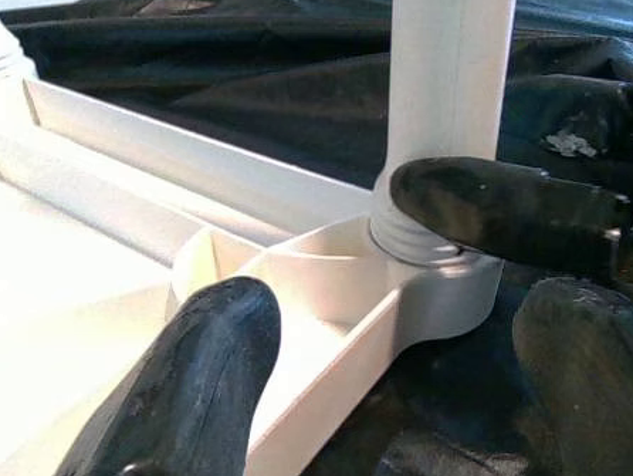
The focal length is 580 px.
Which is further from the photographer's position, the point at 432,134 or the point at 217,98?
the point at 217,98

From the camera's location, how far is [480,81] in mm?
163

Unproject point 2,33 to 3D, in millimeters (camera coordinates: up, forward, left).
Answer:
(118, 347, 181)

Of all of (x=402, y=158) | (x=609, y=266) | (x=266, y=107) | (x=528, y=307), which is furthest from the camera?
(x=266, y=107)

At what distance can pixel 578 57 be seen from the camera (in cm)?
32.5

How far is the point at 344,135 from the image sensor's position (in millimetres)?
330

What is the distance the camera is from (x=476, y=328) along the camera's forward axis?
0.214 metres

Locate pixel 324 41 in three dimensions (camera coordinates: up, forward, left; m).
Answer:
(0.136, 0.405, -0.006)

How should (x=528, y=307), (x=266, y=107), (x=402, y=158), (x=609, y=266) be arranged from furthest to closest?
(x=266, y=107) → (x=402, y=158) → (x=609, y=266) → (x=528, y=307)

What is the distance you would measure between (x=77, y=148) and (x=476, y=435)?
253mm

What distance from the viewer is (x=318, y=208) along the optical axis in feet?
0.772

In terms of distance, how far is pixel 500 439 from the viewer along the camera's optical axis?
17.9cm

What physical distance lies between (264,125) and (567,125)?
0.191 m

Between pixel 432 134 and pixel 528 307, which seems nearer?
pixel 528 307

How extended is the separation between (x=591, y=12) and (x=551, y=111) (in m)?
0.361

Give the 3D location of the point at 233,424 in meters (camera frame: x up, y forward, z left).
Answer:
(-0.025, 0.076, 0.011)

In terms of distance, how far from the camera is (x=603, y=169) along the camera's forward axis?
19.0 centimetres

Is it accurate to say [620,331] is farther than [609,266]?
No

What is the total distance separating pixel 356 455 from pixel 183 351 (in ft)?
0.404

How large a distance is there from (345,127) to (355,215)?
4.93 inches

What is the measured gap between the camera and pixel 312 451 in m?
0.174

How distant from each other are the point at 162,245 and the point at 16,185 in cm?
11.3

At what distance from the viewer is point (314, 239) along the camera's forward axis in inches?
8.14
